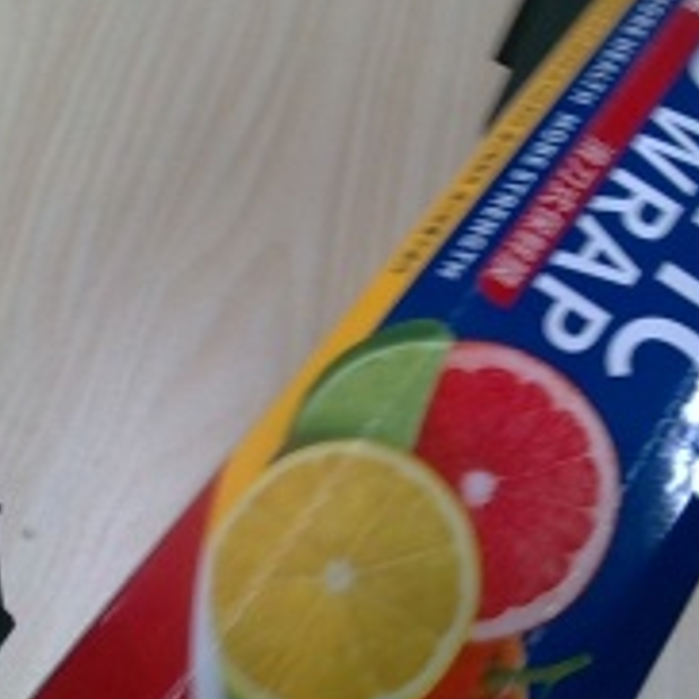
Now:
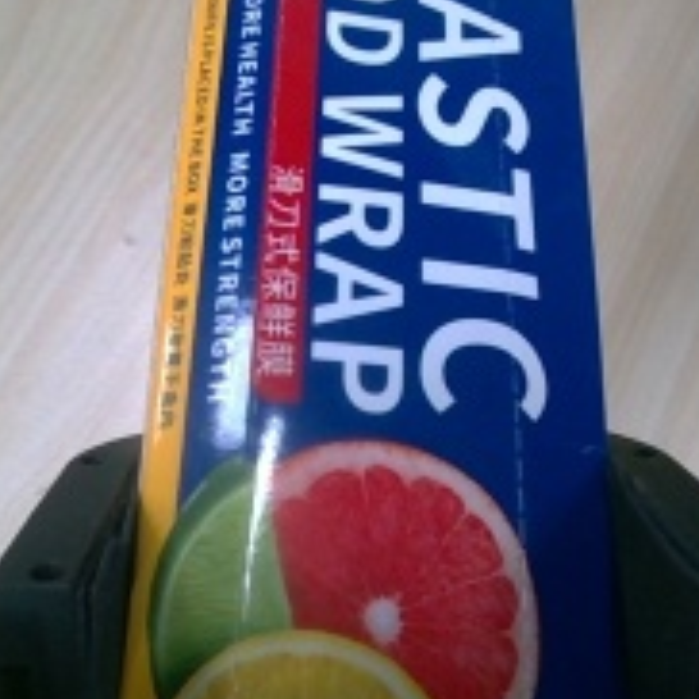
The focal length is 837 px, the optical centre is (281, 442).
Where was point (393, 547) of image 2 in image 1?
moved
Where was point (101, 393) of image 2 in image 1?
out of view
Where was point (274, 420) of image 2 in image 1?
moved
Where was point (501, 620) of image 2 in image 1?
moved
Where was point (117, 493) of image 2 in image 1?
on the gripper
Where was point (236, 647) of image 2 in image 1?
moved
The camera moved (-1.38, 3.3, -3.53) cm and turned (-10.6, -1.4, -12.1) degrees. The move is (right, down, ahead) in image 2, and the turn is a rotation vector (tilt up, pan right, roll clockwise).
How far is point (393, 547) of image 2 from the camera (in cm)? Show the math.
In image 1: it moved, so can't triangulate
Estimated depth ~ 8.5 cm
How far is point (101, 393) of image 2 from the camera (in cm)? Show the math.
In image 1: out of view, so can't triangulate
Estimated depth ~ 24.6 cm
